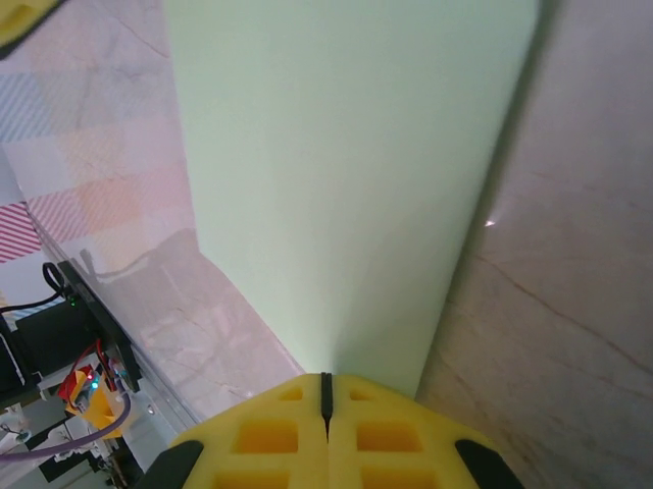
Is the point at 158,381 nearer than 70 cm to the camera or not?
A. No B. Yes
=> B
